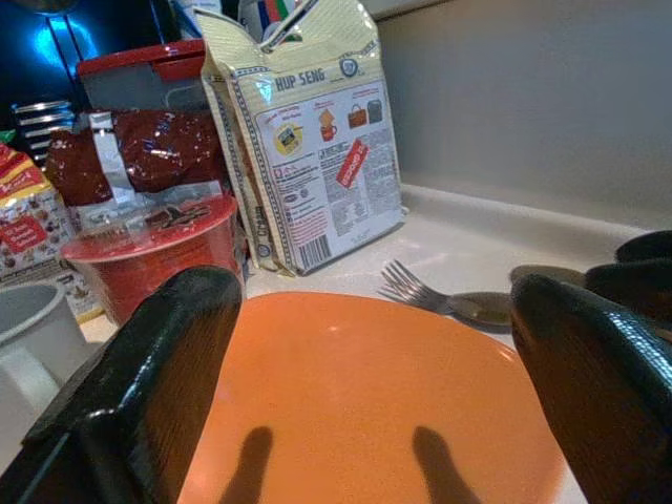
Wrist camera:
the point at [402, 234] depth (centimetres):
42.1
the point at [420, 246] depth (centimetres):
39.0
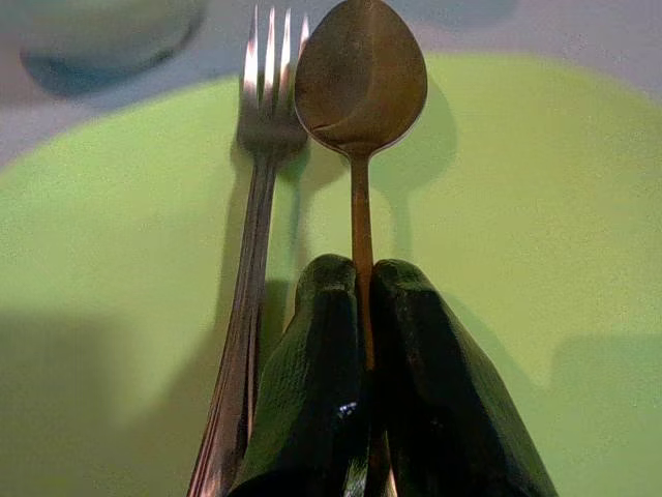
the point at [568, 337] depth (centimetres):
10.6
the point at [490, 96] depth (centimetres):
14.2
